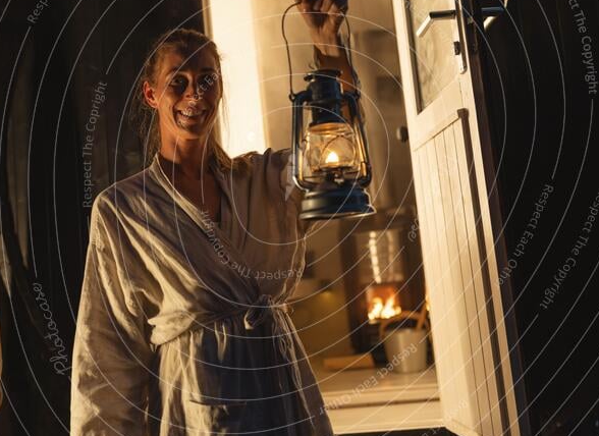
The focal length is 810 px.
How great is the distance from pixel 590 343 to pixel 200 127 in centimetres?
97

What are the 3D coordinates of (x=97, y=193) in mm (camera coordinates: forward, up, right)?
(1832, 57, -457)

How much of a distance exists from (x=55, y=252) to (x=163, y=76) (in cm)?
51

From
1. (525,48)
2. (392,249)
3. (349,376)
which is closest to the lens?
(525,48)

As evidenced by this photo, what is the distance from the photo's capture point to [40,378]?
1.82 metres

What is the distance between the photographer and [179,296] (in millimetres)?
1518

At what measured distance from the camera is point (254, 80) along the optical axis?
2.13 meters

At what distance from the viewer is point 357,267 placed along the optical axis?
9.53 ft

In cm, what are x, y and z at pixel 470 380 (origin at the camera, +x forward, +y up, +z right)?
(174, -35, 36)

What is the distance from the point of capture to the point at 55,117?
1853 millimetres

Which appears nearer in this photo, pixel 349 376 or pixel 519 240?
pixel 519 240

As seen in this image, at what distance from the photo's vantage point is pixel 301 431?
1574 millimetres

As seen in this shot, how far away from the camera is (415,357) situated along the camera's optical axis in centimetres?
253

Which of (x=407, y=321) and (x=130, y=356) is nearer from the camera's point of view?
(x=130, y=356)

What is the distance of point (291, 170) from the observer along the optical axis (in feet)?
5.23

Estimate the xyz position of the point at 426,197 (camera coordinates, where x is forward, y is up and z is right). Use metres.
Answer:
(1.91, 0.05, 0.30)

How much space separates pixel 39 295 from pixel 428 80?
40.0 inches

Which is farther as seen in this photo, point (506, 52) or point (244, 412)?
point (506, 52)

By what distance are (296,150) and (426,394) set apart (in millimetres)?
1122

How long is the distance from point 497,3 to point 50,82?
102 cm

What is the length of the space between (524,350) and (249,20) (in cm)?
103

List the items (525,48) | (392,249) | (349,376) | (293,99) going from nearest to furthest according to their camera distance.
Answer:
(293,99) < (525,48) < (349,376) < (392,249)

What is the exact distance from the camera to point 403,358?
244cm
